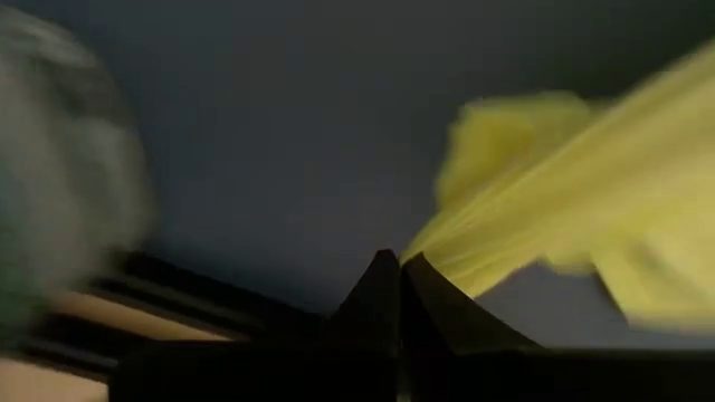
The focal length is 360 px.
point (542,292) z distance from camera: 0.233 metres
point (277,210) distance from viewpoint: 0.200 metres
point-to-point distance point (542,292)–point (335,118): 0.172 metres
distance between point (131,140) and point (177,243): 0.061 metres
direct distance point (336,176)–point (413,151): 0.043 metres
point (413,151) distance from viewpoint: 0.192 metres
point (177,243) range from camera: 0.204 metres
